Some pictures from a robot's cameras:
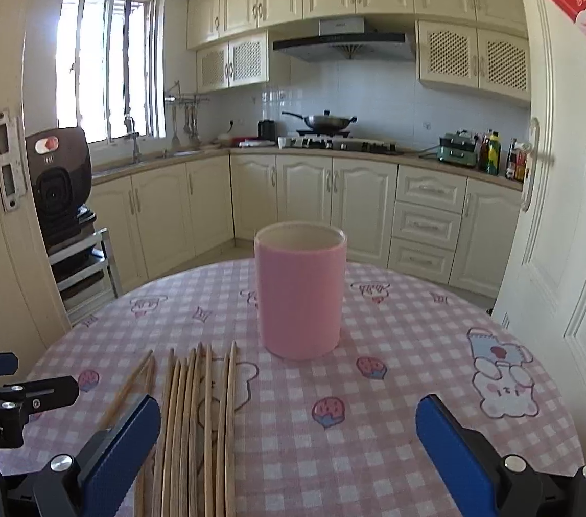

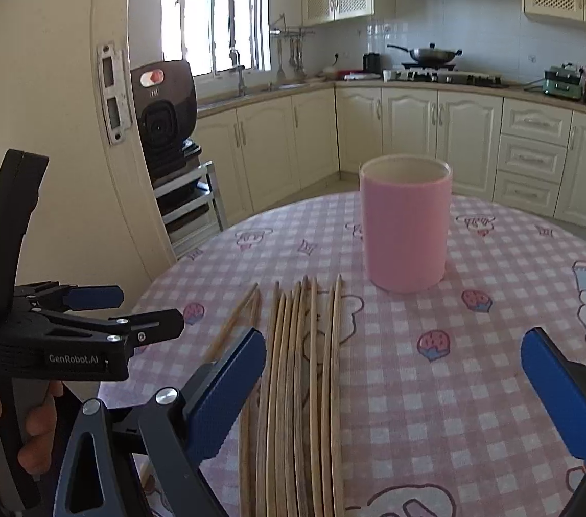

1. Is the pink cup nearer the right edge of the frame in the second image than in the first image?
Yes
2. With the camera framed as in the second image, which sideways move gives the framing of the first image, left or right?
Right
